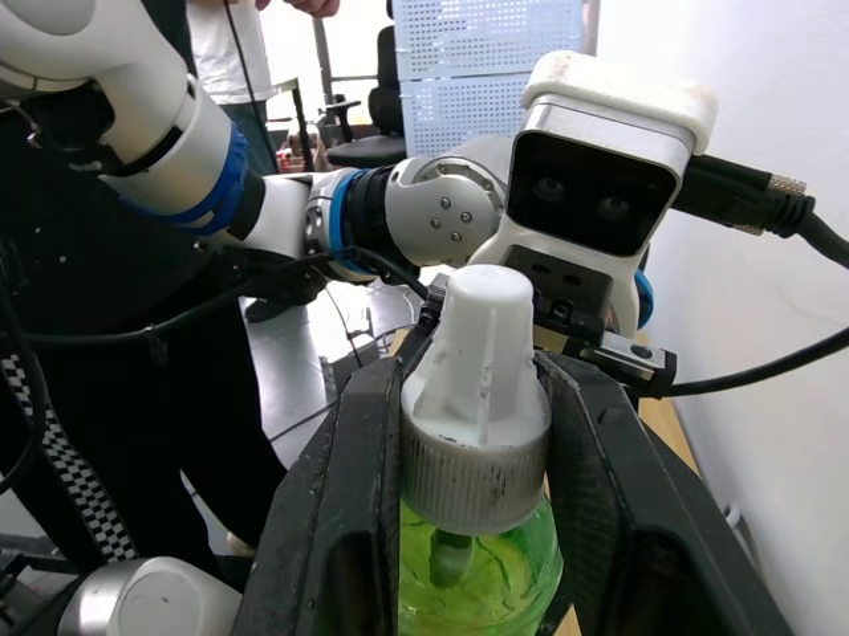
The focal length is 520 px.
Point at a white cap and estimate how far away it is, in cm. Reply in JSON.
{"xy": [474, 398], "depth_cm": 8.3}
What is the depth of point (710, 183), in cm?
14.1
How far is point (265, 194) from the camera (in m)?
0.293
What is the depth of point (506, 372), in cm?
8.2
